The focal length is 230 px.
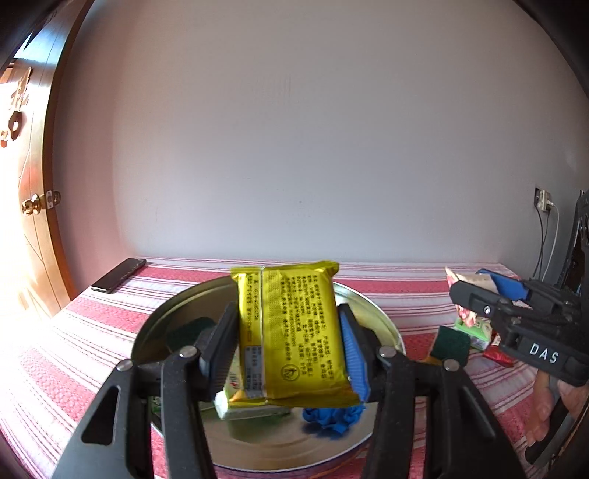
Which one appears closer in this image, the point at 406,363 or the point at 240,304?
the point at 406,363

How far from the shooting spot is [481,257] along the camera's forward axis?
499 mm

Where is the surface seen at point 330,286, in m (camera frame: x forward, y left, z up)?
(0.114, -0.022, -0.018)

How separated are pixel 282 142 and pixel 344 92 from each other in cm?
17.8

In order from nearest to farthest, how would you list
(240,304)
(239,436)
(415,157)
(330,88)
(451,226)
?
(240,304) → (239,436) → (330,88) → (415,157) → (451,226)

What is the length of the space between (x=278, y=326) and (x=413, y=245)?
0.511 metres

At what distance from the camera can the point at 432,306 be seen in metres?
0.328

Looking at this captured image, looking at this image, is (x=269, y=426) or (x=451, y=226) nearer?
(x=269, y=426)

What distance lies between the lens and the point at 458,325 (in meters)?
0.239

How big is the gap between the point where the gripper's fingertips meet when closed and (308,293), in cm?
2.7

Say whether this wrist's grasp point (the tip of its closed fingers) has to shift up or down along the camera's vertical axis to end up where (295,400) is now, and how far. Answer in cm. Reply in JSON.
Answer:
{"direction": "down", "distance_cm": 2.9}

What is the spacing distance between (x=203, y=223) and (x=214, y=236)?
42mm

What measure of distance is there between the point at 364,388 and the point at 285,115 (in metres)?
0.476

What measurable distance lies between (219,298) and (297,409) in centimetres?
17.2

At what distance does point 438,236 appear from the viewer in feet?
1.591

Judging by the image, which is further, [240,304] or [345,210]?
[345,210]

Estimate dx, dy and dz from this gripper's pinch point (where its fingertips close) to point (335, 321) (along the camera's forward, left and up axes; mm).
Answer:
(-29, -23, 2)

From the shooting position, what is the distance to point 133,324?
27.2 centimetres

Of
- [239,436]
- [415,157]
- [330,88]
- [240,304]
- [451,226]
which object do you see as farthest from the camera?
[451,226]

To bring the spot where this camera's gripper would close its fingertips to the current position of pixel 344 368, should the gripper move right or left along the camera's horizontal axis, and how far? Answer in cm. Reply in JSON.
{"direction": "right", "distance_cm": 2.5}

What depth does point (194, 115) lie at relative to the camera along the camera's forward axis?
40.6cm

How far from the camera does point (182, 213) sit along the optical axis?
489mm

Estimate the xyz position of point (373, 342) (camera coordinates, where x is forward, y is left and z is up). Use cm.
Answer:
(8.1, -3.5, -3.7)

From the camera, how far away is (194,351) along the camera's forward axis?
0.074 meters

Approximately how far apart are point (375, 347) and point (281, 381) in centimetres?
4.1

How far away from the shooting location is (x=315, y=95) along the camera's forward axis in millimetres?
386

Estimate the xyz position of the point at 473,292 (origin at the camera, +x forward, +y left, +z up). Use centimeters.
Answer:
(11.1, -12.5, -2.7)
